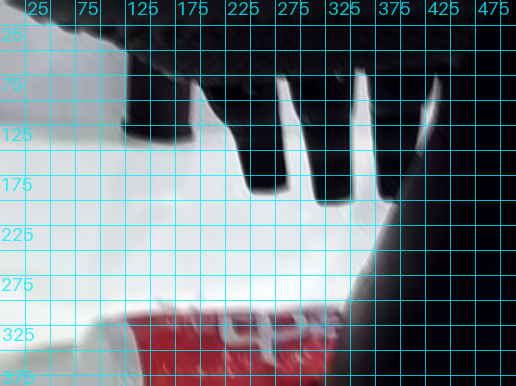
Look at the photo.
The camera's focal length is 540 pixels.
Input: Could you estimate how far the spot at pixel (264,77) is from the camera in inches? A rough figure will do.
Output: 4 in
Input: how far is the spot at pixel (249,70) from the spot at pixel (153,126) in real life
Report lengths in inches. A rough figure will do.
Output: 19 in
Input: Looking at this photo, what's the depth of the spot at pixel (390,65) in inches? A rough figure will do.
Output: 3 in
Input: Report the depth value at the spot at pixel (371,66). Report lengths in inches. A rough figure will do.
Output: 3 in
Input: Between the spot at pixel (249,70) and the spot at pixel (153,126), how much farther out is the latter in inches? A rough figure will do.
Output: 18 in
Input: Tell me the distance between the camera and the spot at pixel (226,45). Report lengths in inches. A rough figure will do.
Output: 3 in
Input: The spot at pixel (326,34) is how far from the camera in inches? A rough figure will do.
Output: 3 in
